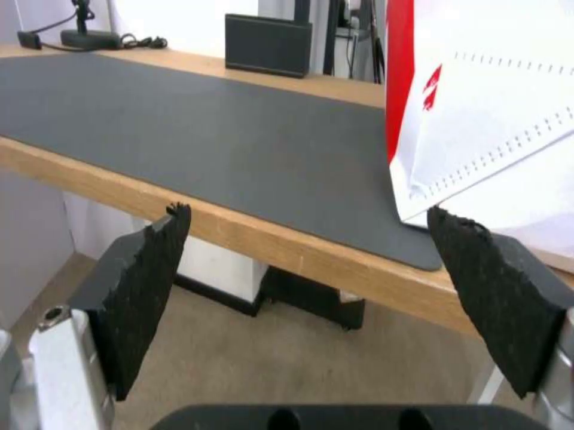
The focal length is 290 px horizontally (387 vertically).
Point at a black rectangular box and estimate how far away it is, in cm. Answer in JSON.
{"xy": [266, 45], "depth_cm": 71.6}
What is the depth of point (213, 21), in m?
0.89
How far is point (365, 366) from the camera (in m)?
1.20
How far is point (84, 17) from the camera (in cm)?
82.6
